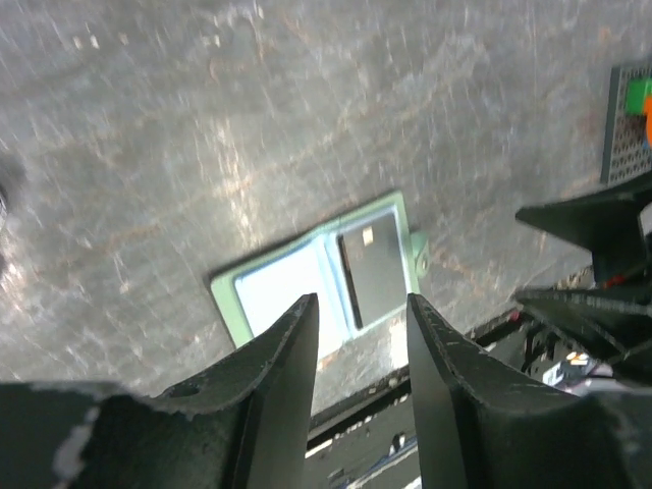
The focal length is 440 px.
Operator: please estimate depth for the spot at (x=605, y=23)
Measure in inches. Just the number.
Robot: 16.1
Operator: Tell which is farther away: the spot at (x=295, y=118) or the spot at (x=318, y=453).
Robot: spot at (x=318, y=453)
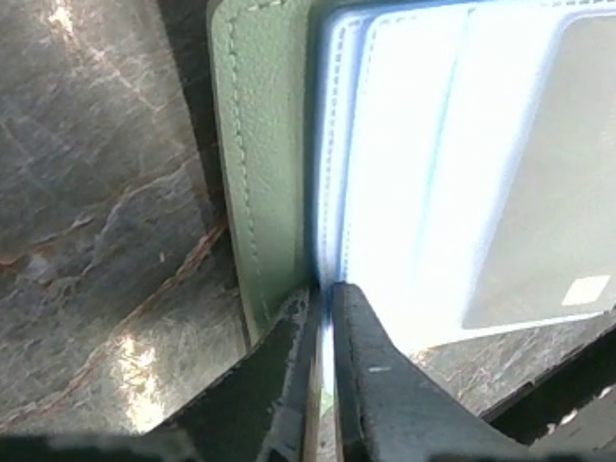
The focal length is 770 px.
Operator: please estimate depth for the spot at (x=191, y=346)
Measure in inches. Just the number.
Robot: 5.6
Operator: Tell which is farther away: the spot at (x=422, y=127) or the spot at (x=50, y=48).
Robot: spot at (x=422, y=127)
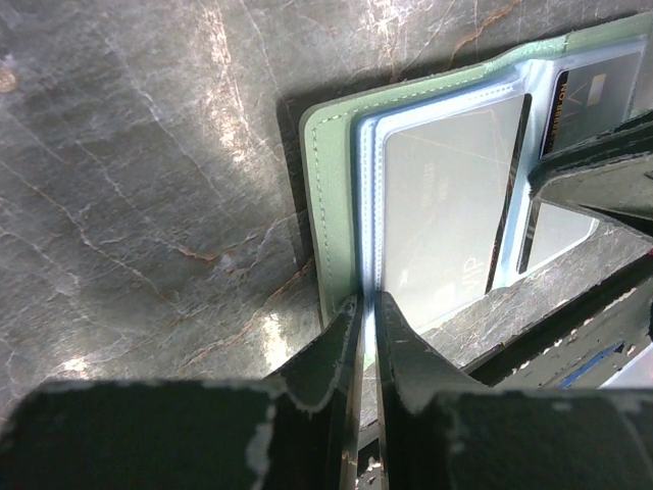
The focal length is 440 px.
Operator: please estimate depth for the spot at (x=195, y=185)
Measure in inches. Just the number.
Robot: 4.2
Operator: Tell which is farther away: the spot at (x=382, y=284) or the spot at (x=21, y=183).
Robot: spot at (x=382, y=284)
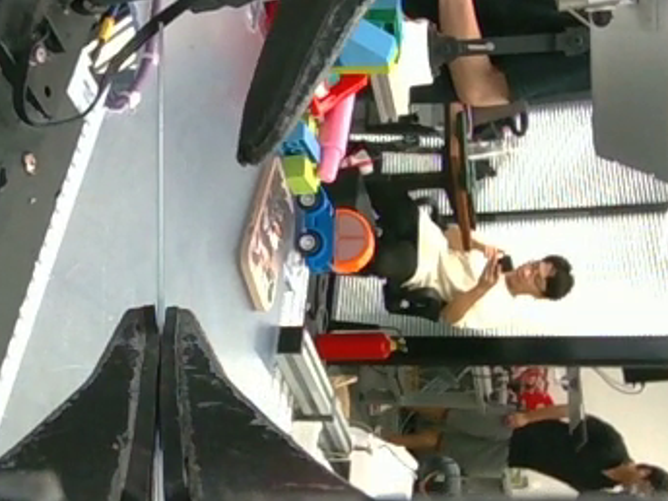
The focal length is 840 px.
Operator: please estimate depth for the spot at (x=249, y=142)
Measure in inches. Just the number.
Robot: 5.9
Operator: Tell which is farther away: the spot at (x=606, y=2) or the spot at (x=620, y=243).
Robot: spot at (x=620, y=243)
